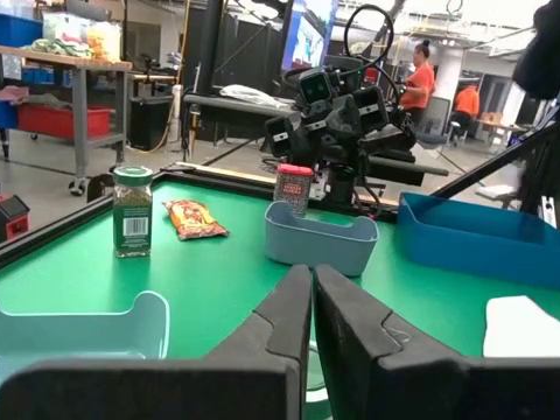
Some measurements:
Operator: If the gripper moved sideways into the jar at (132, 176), which side of the gripper, right or left, would lead into the contact, as the camera sees it?
Robot: left
Operator: Swinging the camera right or left would put the jar closer to the centre of view. Which is it?
Robot: left
Operator: Which side of centre would the white cloth at (526, 334) appear on in a copy of this photo wrongly mirrored left-to-right twice, left or right?
Robot: right
